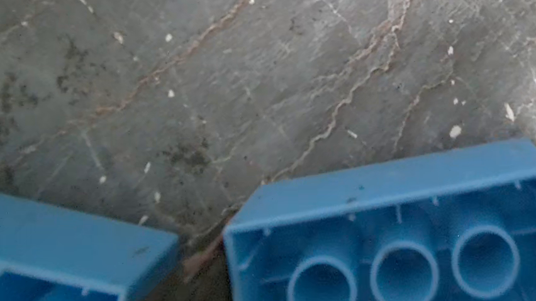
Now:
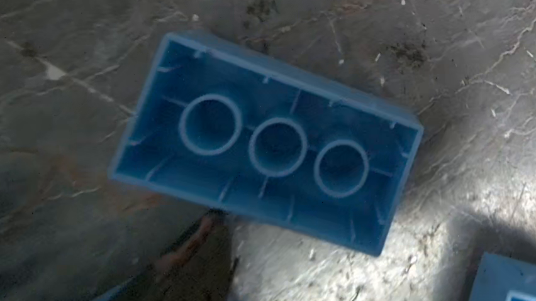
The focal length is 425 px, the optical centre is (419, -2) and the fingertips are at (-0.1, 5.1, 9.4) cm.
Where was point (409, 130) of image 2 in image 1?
[108, 296]
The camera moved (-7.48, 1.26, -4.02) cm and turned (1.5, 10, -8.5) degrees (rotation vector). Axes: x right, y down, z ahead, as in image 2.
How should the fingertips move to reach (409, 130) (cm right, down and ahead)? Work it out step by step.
Match in image 1: (108, 296)
Lens distortion: small
With the camera's turn undone = (108, 296) rotated by (-1.5, -10, 8.5) degrees = (-86, 303)
Shift in x = -86 - 409 = -495 px
Pixels from centre = -86 - 419 = -505 px
Depth = (focal length * move right - pixels from centre * move ahead) / shift = (425 * (-7.48) - (-505) * (-4.02)) / (-495) = (-3179 - 2030.1) / (-495) = -5209.1 / (-495) = 10.5 cm
Right of the camera ≈ -0.2 cm
Down from the camera ≈ 3.1 cm
Offset = (right, down, depth) - fingertips = (-0.2, 3.1, 10.5) - (-0.1, 5.1, 9.4) = (-0.1, -2.0, 1.1) cm
Between the fingers? no
